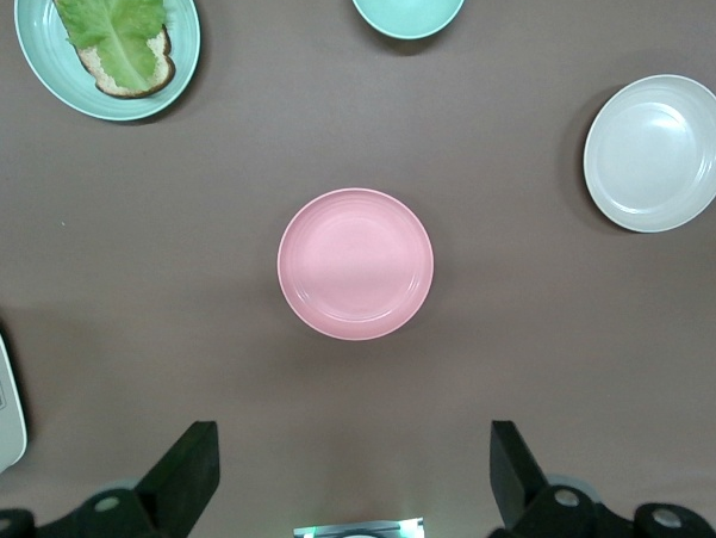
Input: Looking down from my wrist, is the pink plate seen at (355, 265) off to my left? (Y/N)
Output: Y.
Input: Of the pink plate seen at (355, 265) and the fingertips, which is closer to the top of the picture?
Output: The pink plate seen at (355, 265).
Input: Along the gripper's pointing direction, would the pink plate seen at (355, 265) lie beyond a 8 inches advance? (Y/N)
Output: Y.
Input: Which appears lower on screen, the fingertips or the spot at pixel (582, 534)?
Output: The spot at pixel (582, 534).
